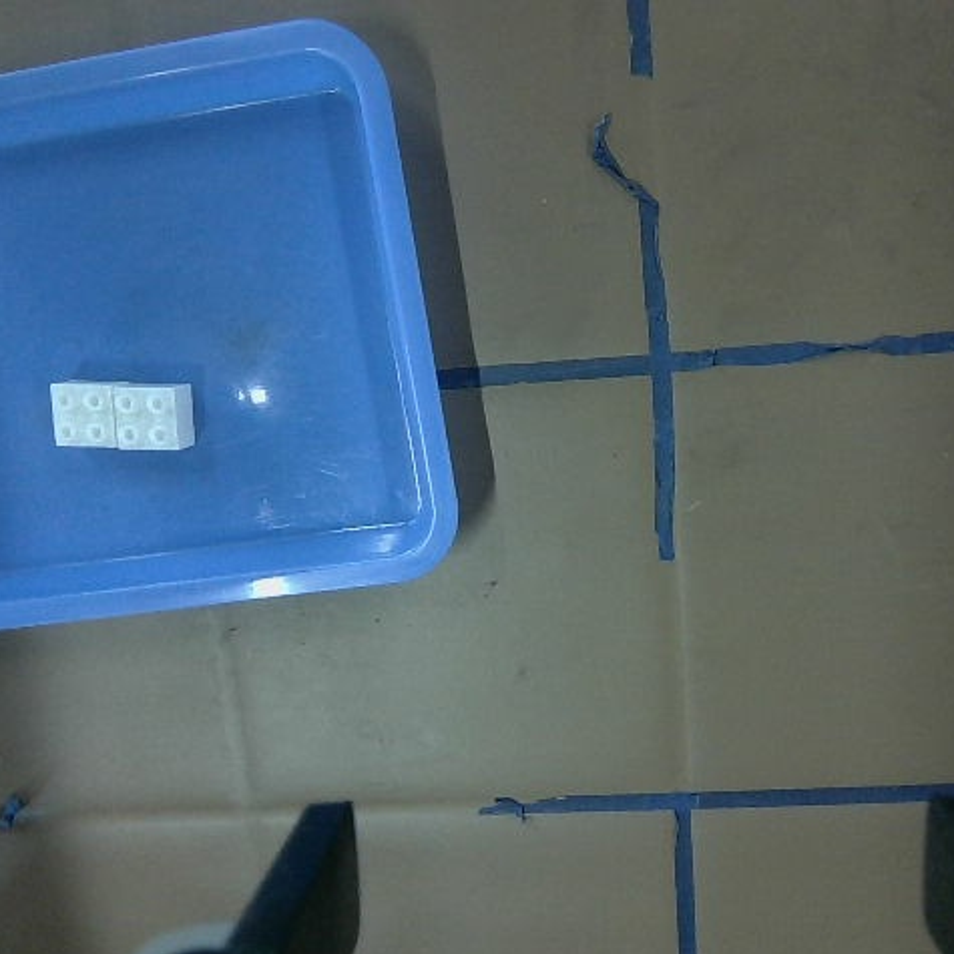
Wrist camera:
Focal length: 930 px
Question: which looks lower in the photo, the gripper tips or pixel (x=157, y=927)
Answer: pixel (x=157, y=927)

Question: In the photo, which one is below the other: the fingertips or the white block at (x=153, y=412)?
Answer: the fingertips

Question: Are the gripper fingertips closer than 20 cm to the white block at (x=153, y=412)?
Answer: no

